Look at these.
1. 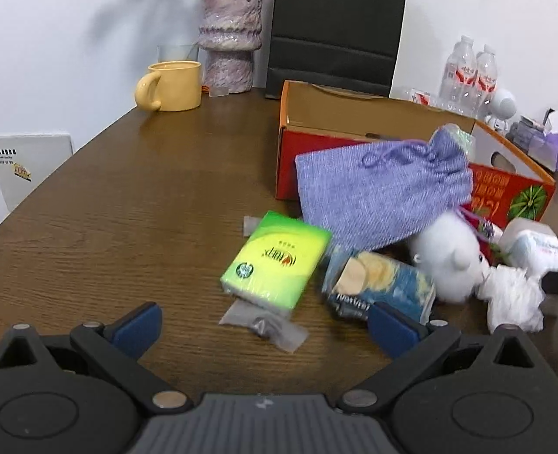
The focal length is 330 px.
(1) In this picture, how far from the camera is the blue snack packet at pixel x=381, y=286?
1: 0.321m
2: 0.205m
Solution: 2
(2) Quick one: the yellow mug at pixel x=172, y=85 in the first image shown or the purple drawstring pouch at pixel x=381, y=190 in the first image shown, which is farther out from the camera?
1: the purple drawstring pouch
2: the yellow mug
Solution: 2
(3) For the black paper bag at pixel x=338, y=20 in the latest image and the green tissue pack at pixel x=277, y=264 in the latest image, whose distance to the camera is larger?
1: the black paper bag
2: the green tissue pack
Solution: 1
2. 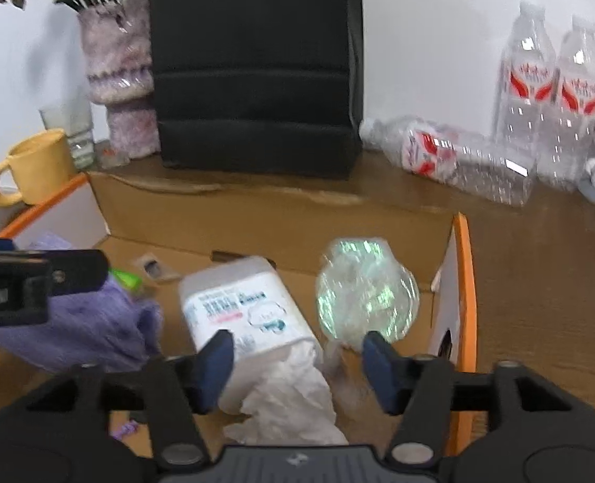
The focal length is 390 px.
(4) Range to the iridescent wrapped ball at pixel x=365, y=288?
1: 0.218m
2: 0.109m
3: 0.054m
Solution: 1
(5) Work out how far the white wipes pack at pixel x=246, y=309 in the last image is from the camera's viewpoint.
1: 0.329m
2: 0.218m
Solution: 2
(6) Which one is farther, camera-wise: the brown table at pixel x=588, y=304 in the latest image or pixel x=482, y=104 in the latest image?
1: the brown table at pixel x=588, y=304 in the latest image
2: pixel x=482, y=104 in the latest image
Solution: 2
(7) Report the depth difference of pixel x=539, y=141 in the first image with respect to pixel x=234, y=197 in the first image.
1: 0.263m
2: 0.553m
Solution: 1
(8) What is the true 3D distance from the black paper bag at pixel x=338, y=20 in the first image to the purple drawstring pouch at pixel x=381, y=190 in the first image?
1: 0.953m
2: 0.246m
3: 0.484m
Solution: 3
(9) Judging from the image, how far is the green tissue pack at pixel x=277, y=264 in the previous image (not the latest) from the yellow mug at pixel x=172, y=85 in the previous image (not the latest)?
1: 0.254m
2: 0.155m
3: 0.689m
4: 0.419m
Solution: 4
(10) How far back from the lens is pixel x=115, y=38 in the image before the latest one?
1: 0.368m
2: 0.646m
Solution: 2
